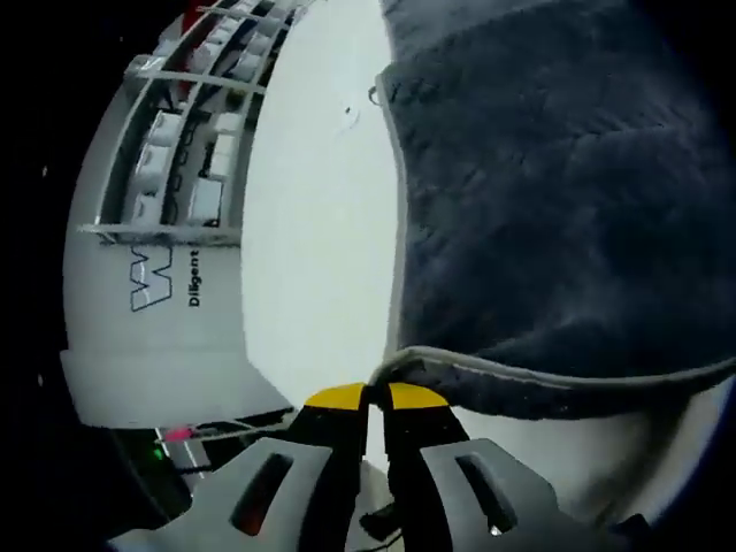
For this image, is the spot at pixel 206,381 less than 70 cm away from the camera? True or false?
false
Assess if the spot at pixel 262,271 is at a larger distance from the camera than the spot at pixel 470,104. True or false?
true
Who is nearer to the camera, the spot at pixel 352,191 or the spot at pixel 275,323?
the spot at pixel 352,191
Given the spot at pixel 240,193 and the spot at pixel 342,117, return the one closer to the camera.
the spot at pixel 342,117
